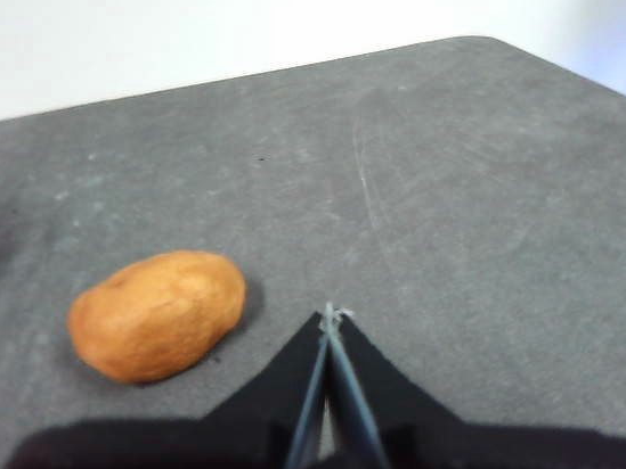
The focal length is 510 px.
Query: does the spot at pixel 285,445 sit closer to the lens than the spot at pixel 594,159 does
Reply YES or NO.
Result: YES.
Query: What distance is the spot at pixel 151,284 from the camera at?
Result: The spot at pixel 151,284 appears at a camera distance of 0.276 m.
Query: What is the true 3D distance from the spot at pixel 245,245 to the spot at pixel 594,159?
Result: The 3D distance between the spot at pixel 245,245 and the spot at pixel 594,159 comes to 0.298 m.
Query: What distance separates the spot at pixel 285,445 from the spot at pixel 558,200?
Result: Going straight from the spot at pixel 285,445 to the spot at pixel 558,200 covers 0.369 m.
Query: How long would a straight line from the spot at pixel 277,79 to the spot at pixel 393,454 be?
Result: The distance from the spot at pixel 277,79 to the spot at pixel 393,454 is 0.698 m.
